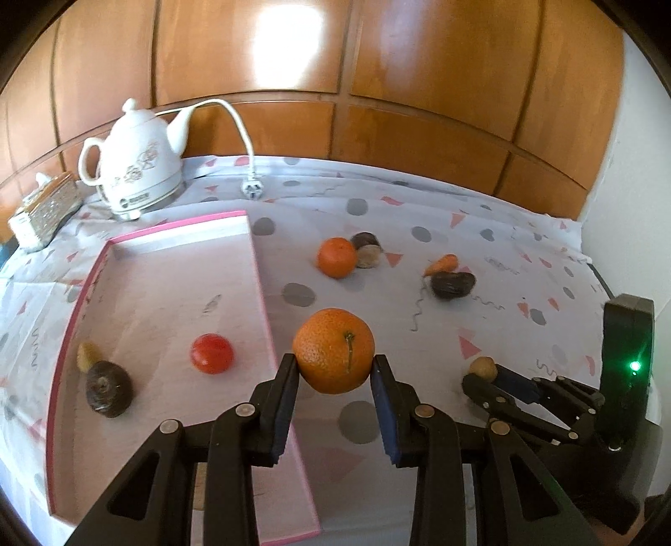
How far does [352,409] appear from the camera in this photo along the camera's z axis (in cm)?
16.2

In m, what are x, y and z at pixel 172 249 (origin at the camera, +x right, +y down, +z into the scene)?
(-0.185, -0.049, 0.252)

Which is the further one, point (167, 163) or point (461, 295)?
point (167, 163)

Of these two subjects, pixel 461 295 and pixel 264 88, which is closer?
pixel 461 295

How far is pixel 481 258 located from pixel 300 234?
0.851 feet

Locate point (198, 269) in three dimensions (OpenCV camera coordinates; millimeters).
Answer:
(-135, -23, 235)

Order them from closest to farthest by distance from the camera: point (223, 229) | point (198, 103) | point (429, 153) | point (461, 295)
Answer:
point (461, 295) → point (223, 229) → point (198, 103) → point (429, 153)

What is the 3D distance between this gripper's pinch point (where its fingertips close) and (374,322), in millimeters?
98

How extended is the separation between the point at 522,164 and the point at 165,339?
27.94 inches

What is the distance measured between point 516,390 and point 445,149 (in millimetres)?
461

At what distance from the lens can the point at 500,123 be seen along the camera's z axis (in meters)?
0.365

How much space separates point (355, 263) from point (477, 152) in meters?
0.428

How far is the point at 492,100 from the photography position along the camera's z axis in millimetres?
332

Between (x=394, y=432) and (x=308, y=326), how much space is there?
0.061 m

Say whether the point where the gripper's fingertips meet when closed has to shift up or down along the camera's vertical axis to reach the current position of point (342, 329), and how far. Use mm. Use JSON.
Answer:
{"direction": "up", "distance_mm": 19}

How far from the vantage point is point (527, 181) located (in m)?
0.447

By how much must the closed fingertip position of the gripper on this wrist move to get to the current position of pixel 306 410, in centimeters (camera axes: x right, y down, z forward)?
(-1.7, 4.3, 2.7)

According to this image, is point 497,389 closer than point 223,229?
Yes

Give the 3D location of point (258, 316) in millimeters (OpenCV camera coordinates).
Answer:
(-61, 20, 204)

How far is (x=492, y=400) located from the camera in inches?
5.55

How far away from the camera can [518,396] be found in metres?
0.157

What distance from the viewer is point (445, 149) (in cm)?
42.6

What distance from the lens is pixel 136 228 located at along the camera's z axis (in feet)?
0.881

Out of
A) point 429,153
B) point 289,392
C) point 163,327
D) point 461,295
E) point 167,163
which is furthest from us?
point 429,153

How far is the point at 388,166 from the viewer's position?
46.0 centimetres

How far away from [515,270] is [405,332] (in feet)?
0.833

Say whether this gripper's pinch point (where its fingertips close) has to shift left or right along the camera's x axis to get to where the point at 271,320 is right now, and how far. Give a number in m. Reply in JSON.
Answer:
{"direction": "left", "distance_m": 0.049}
